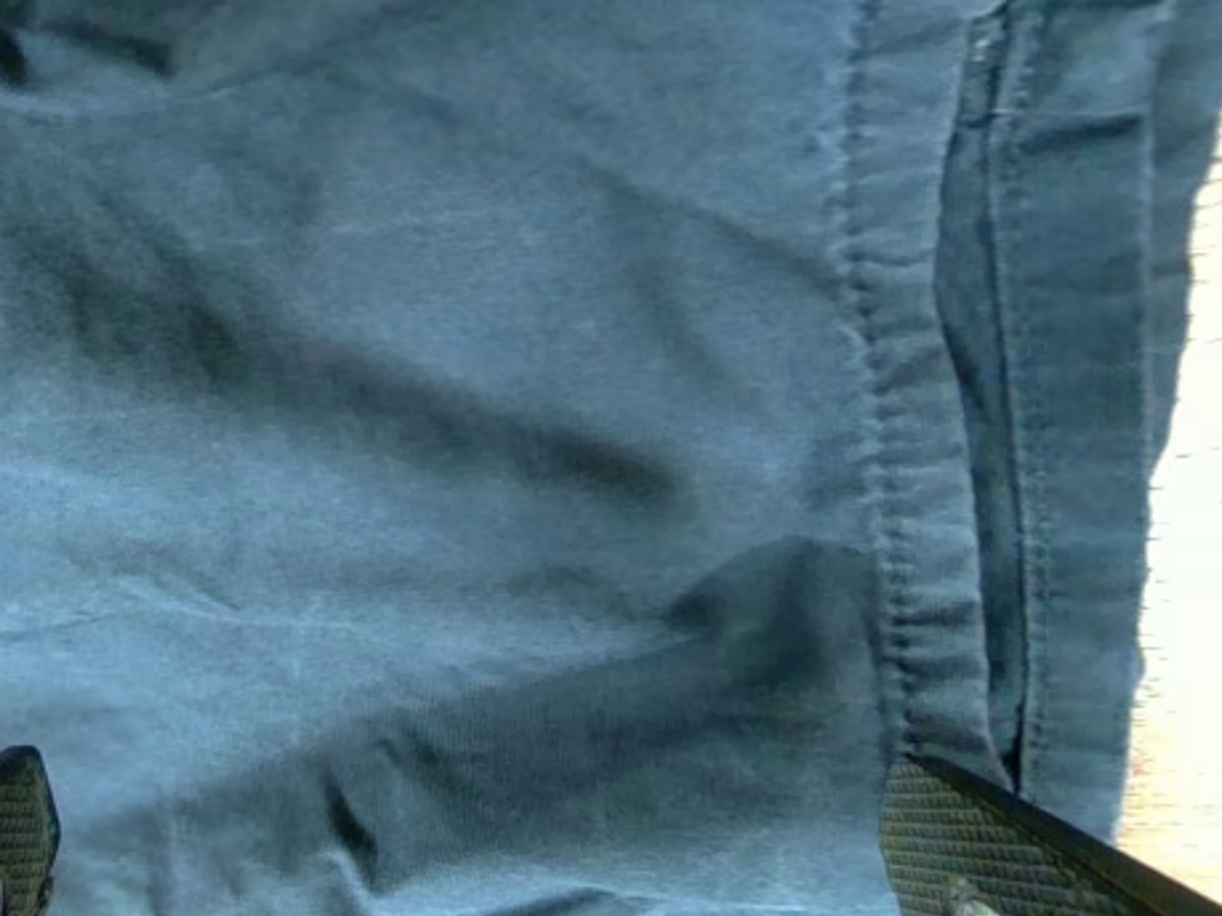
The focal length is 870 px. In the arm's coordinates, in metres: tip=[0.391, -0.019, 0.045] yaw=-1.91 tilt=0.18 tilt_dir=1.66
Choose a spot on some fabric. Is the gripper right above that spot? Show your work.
Fabric: at (416, 416)
Going straight down, the gripper lands at: (532, 578)
Offset right in the image ≈ -0.018 m
Offset up in the image ≈ 0.024 m
Image right, in the arm's axes = (cos(yaw), sin(yaw)) = (cos(-1.91), sin(-1.91)) = (-0.333, -0.943)
Image up, in the arm's axes = (-sin(yaw), cos(yaw)) = (0.943, -0.333)
Move = offset right × image right + offset up × image up = -0.018 × (-0.333, -0.943) + 0.024 × (0.943, -0.333) = (0.029, 0.009) m
Goal = tip + move = (0.391, -0.019) + (0.029, 0.009) = (0.420, -0.010) m
Distance to move = √(0.029² + 0.009²) = 0.030 m
Lined up (within 0.02 m)? 0.030 ≥ 0.02, so no
